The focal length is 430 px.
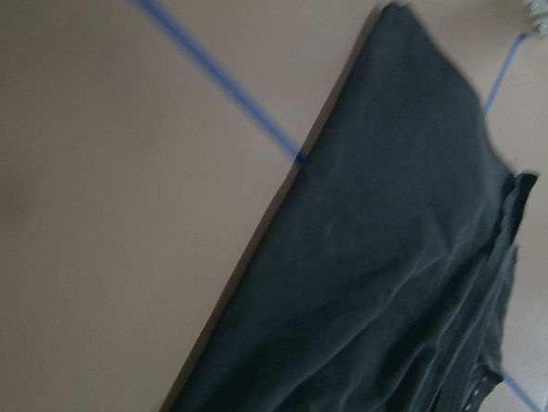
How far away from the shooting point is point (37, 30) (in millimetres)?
215

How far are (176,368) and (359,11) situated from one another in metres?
0.30

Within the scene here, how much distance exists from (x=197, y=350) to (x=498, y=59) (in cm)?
45.3

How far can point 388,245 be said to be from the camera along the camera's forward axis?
38.4 centimetres

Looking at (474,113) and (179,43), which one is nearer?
(179,43)

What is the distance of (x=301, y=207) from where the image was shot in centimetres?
32.4

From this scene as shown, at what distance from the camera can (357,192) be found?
1.183 ft

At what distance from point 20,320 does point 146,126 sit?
4.82 inches

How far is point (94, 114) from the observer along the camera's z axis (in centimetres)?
23.3

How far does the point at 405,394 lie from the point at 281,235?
0.701 ft

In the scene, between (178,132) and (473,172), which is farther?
(473,172)

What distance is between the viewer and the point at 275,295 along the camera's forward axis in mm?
312

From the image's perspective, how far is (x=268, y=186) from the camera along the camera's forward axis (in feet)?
1.00

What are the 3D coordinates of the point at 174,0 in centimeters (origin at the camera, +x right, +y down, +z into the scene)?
(-6.0, -12.3, 25.8)

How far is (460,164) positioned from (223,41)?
0.940ft

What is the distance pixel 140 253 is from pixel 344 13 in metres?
0.24

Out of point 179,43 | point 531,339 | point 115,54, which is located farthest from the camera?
point 531,339

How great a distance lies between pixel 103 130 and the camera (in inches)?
9.29

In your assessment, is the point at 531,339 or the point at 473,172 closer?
the point at 473,172

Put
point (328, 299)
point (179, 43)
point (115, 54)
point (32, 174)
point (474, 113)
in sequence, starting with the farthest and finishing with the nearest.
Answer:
point (474, 113) > point (328, 299) > point (179, 43) > point (115, 54) > point (32, 174)

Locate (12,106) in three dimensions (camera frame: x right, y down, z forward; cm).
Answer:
(-12.8, -4.9, 21.0)

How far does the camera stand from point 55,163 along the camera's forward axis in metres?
0.22

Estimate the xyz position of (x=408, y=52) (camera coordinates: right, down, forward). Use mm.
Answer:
(119, -136, 388)
